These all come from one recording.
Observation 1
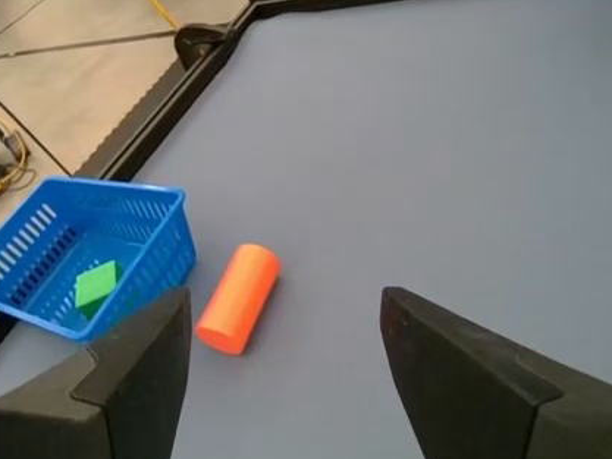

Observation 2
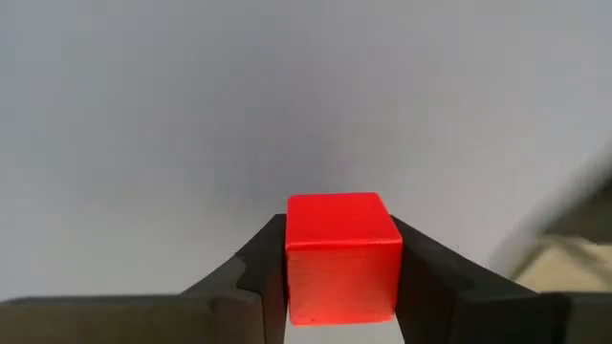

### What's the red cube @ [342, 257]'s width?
~3.0 cm

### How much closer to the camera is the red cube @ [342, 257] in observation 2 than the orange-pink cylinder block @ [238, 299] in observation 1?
19.6 cm

